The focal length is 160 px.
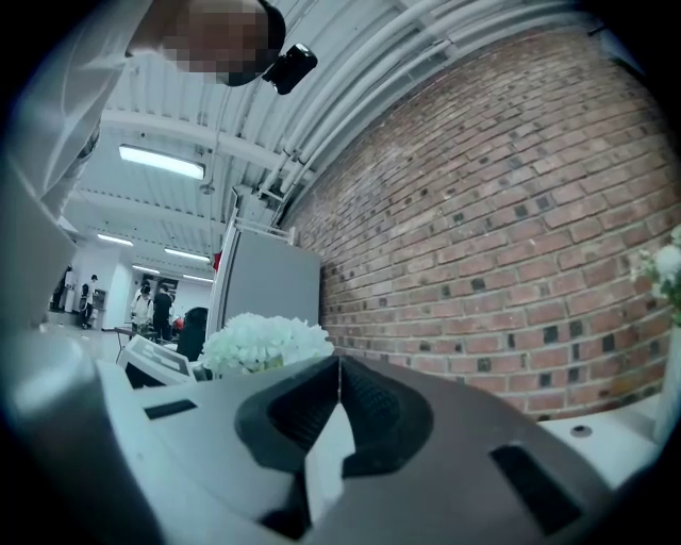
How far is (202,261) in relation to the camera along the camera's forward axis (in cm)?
333.8

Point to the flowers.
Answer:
[267, 342]

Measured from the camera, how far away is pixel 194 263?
11.291 feet

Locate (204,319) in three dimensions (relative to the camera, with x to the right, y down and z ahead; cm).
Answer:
(-115.4, 39.1, 109.2)

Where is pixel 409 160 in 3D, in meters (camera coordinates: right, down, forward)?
(0.335, -0.561, 0.660)

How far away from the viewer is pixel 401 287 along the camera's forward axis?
0.593 m

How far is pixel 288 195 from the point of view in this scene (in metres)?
1.725

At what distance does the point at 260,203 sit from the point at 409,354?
2252 millimetres

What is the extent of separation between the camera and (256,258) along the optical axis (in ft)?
2.391

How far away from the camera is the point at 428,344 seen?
46.6 centimetres

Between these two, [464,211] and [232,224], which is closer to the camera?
[464,211]

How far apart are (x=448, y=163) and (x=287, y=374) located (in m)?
0.800

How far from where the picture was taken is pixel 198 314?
1.025 m

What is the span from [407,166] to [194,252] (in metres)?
4.819

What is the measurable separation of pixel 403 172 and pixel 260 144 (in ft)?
5.621

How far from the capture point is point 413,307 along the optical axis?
0.540 metres

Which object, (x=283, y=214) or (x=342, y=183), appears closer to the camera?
(x=342, y=183)

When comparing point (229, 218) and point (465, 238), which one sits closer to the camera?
point (465, 238)
